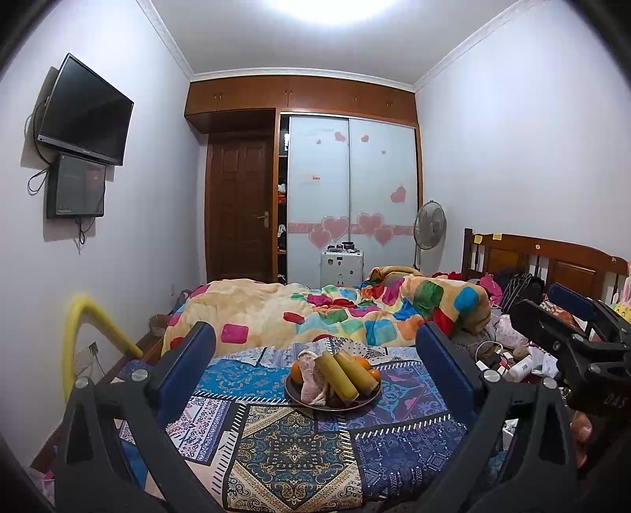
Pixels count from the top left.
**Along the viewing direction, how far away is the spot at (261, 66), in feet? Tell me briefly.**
Estimated at 6.4 ft.

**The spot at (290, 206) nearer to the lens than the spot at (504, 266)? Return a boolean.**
false

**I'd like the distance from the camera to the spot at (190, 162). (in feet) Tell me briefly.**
Close to 7.8 ft.

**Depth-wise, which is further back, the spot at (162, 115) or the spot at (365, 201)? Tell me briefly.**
The spot at (365, 201) is further away.

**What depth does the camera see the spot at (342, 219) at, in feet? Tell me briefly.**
I'd say 7.8 ft.

